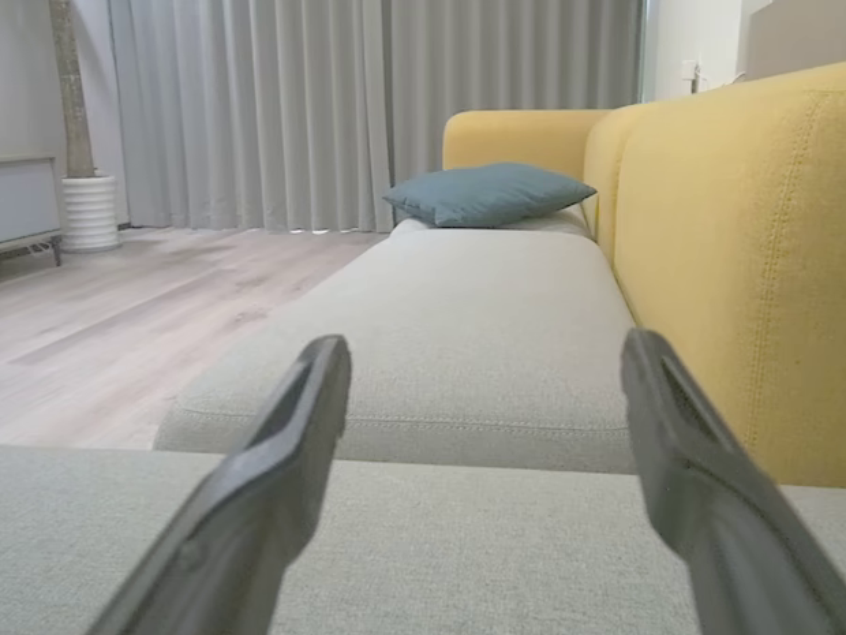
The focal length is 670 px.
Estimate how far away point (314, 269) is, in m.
2.927
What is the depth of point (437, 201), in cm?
178.6
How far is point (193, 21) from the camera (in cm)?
379.5
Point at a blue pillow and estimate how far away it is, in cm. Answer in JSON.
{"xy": [490, 195], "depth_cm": 180.1}
